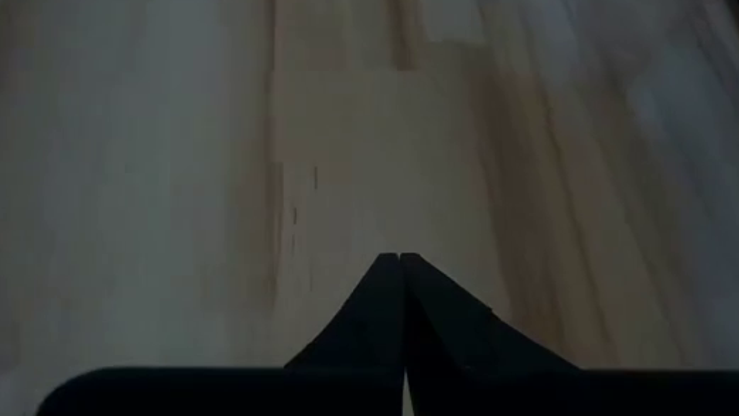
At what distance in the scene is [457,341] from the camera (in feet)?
0.22

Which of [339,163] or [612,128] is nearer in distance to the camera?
[339,163]

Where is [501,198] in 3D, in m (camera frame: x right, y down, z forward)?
(0.070, -0.005, 0.247)

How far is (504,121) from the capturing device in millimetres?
270

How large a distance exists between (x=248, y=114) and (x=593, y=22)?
26.0 cm

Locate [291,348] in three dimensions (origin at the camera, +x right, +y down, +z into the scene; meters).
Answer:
(-0.032, 0.058, 0.190)

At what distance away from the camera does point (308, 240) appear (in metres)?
0.21

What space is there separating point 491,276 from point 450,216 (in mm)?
35

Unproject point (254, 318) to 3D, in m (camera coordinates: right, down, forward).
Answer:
(-0.048, 0.046, 0.191)

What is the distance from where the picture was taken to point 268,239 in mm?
206

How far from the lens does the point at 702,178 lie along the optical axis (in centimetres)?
29.2

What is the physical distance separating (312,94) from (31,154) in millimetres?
134

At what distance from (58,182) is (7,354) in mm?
71

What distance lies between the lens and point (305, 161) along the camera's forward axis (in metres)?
0.23

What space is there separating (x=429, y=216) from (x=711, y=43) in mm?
296

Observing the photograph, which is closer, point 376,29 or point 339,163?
point 339,163

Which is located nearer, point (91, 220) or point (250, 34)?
point (91, 220)

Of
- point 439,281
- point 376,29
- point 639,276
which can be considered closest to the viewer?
point 439,281

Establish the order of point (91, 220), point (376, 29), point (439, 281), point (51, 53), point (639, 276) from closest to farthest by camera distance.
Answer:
point (439, 281) < point (91, 220) < point (51, 53) < point (639, 276) < point (376, 29)

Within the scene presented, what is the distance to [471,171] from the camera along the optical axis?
250 millimetres

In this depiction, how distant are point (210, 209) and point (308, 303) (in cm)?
6.1

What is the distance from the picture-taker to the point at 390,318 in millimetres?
73

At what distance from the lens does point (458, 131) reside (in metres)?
0.26
